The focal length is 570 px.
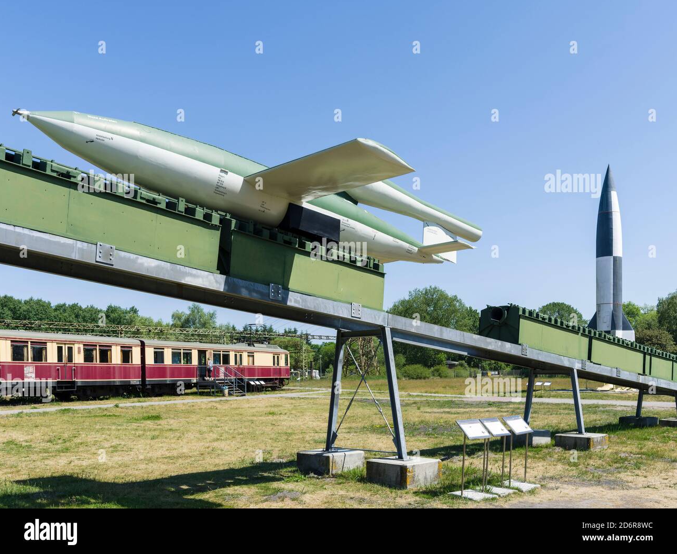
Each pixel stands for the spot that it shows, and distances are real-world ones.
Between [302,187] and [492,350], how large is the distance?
7.39 meters

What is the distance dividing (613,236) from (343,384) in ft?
116

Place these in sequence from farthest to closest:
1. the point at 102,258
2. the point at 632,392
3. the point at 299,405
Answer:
1. the point at 632,392
2. the point at 299,405
3. the point at 102,258

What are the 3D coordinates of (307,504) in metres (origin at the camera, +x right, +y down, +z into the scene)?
(-0.55, 4.04, 10.07)

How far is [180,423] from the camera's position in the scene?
22862 millimetres

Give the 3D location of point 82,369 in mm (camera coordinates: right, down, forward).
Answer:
(-14021, 5093, 31049)

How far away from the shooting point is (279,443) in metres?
18.1

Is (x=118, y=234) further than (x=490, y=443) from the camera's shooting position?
No

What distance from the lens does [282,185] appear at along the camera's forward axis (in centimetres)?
1104

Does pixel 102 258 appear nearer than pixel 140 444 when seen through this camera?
Yes

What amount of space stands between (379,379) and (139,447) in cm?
5572

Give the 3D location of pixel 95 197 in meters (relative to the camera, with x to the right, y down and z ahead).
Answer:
(-3.49, -1.15, 8.16)

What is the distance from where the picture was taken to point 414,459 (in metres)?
12.1

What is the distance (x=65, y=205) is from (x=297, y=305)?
447 cm

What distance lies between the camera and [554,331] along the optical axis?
17.4m

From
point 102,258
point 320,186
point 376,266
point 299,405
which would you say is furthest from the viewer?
point 299,405

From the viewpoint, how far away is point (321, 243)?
483 inches

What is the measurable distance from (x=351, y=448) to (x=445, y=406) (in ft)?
64.8

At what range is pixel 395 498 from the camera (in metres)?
10.6

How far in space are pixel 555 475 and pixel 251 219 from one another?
9040 millimetres

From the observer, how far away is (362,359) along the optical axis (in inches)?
1523

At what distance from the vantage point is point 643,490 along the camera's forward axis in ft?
38.2

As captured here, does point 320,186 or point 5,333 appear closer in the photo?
point 320,186
